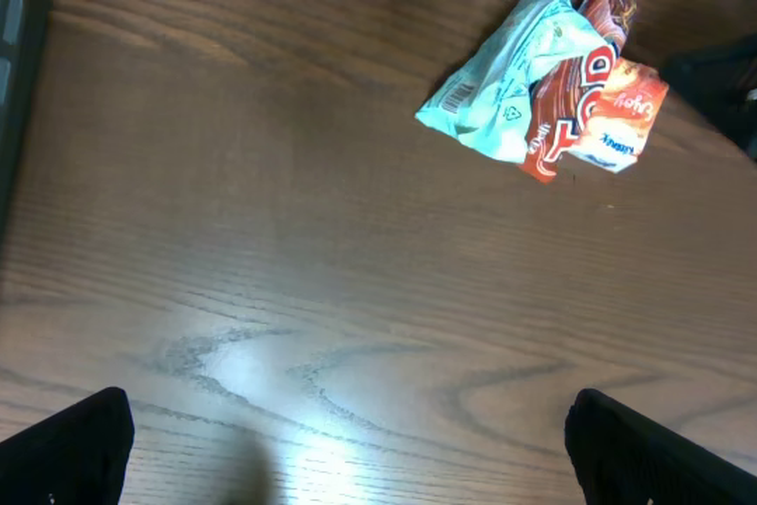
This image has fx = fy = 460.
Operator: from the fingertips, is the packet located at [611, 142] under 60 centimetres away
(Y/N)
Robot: Y
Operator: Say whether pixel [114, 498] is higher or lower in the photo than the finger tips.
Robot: lower
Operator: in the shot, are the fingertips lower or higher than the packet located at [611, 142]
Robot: lower
